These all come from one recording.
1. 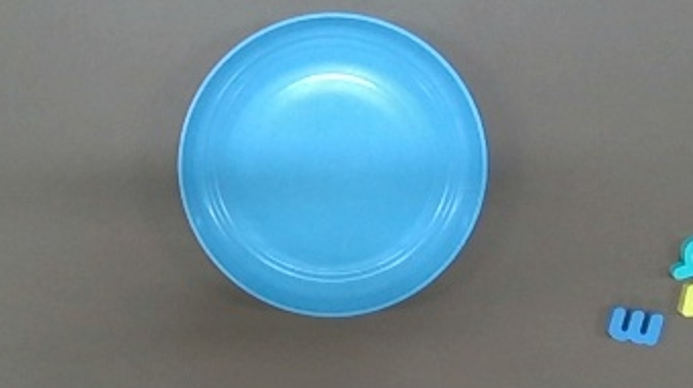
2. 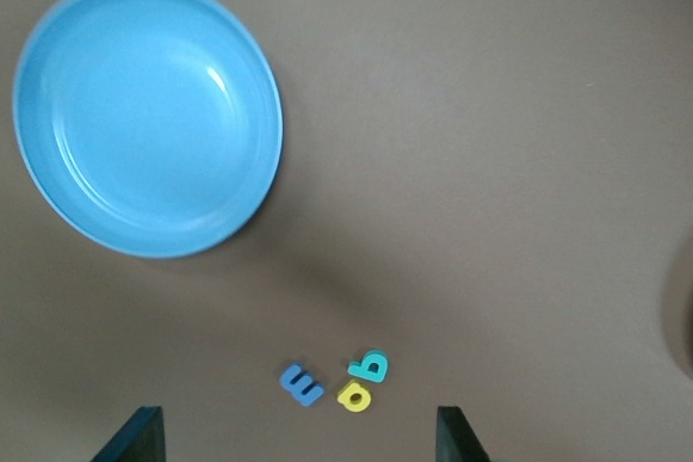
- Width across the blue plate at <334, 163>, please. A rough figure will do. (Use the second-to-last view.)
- 20 centimetres
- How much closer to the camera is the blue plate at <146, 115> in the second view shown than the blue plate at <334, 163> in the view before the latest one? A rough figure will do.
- 17 centimetres
